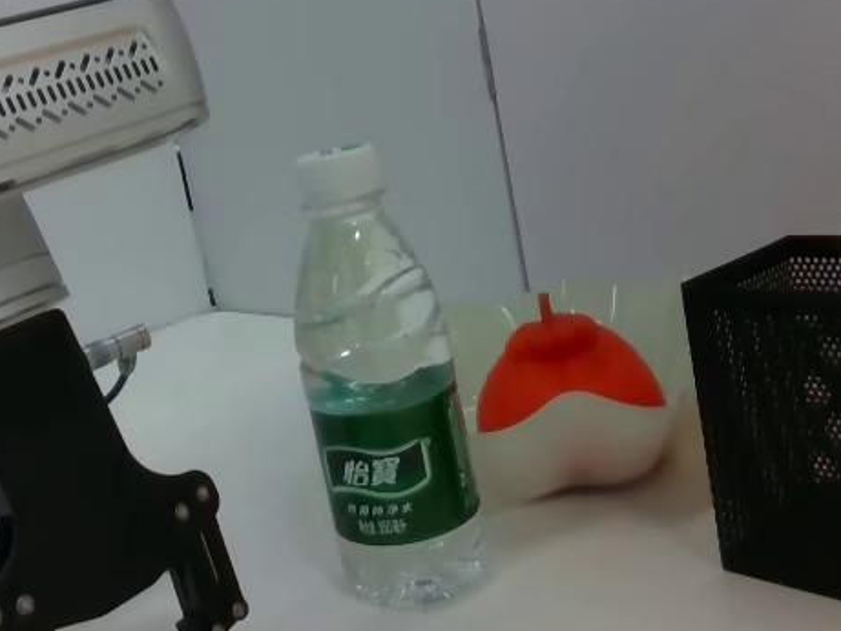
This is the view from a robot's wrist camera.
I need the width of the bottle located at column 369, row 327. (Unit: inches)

2.3 inches

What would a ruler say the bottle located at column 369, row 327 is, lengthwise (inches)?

6.9 inches

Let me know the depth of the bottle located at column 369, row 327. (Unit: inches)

16.1 inches

